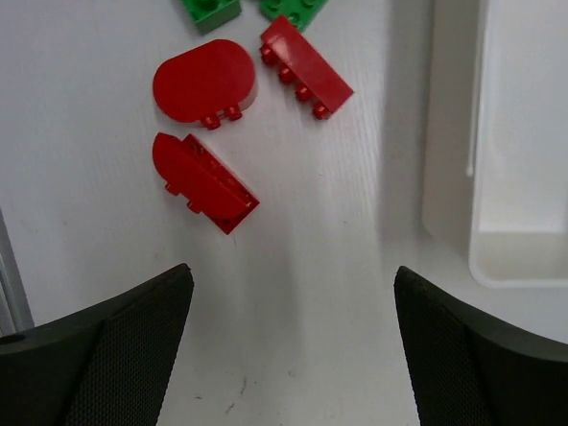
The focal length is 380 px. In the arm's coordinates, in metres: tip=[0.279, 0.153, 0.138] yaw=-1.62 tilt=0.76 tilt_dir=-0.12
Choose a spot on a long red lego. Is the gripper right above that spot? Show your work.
Long red lego: at (303, 68)
Spot straight below the gripper: (286, 233)
Gap right in the image ≈ 0.010 m
Gap up in the image ≈ 0.106 m
Image right, in the arm's axes = (cos(yaw), sin(yaw)) = (cos(-1.62), sin(-1.62)) = (-0.049, -0.999)
Image up, in the arm's axes = (-sin(yaw), cos(yaw)) = (0.999, -0.049)
Move = gap right · image right + gap up · image up = 0.010 · (-0.049, -0.999) + 0.106 · (0.999, -0.049) = (0.105, -0.015) m
Goal = tip + move = (0.279, 0.153) + (0.105, -0.015) = (0.384, 0.138) m
Distance to move = √(0.105² + (-0.015)²) = 0.106 m
Lined up (within 0.02 m)? 0.106 ≥ 0.02, so no
